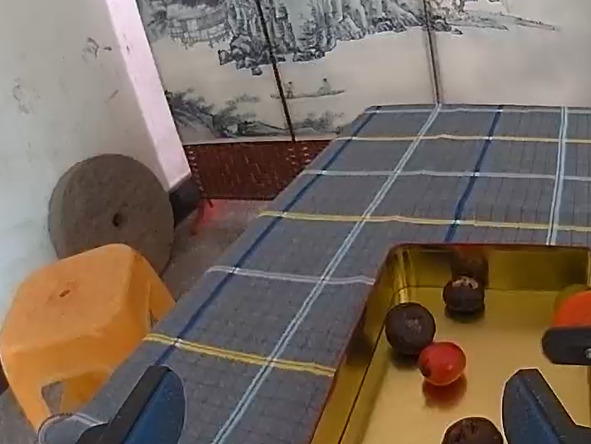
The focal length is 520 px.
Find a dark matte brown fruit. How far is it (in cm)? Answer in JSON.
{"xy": [411, 328], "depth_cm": 38.5}
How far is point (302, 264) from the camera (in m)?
0.527
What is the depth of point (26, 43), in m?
1.316
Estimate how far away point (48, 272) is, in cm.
94.9
